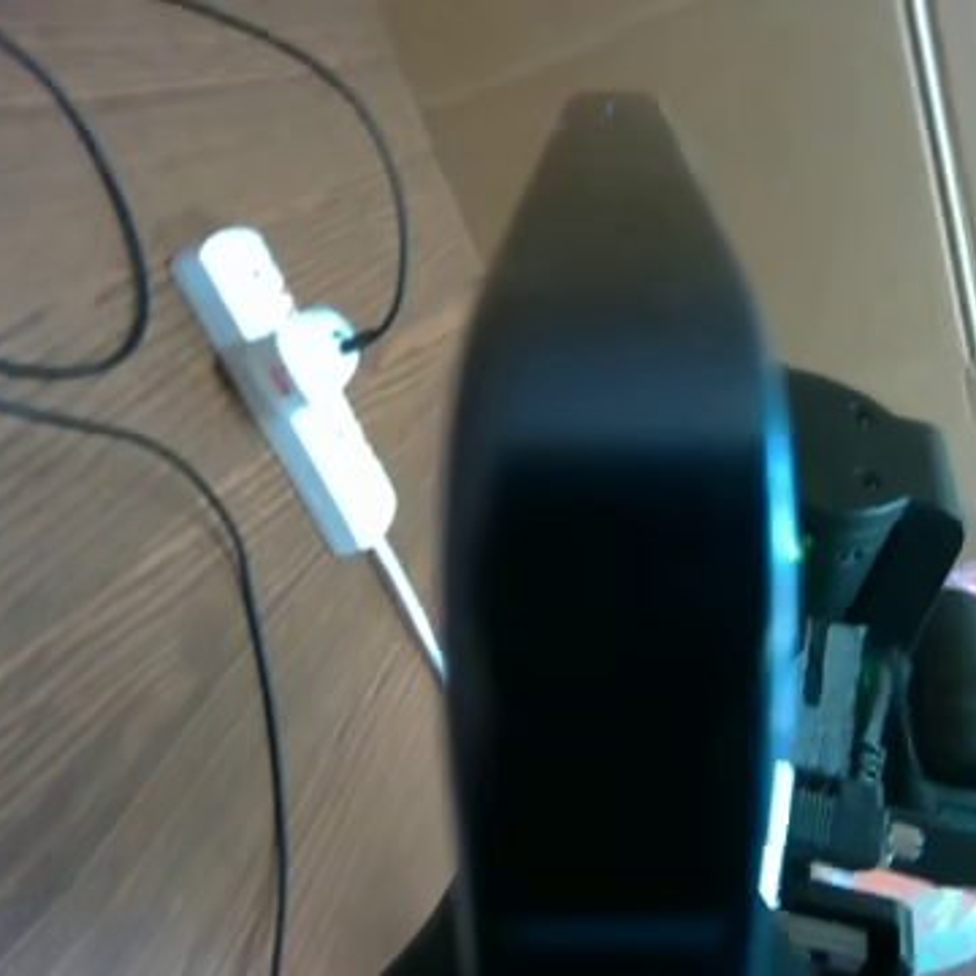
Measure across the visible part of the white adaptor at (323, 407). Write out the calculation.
True span ≈ 20.3 cm
Opposite edges: (220, 230), (389, 521)
Span in the image = √((389 − 220)² + (521 − 230)²) = 337 px
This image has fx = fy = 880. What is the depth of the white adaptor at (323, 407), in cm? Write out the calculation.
Distance = focal length × true span ÷ span in the image = 880 × 20.3 ÷ 337 = 53.0 cm
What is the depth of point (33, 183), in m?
0.420
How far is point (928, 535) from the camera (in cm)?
21.6
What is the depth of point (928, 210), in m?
0.765
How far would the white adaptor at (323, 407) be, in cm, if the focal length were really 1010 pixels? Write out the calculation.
Distance = focal length × true span ÷ span in the image = 1010 × 20.3 ÷ 337 = 60.8 cm
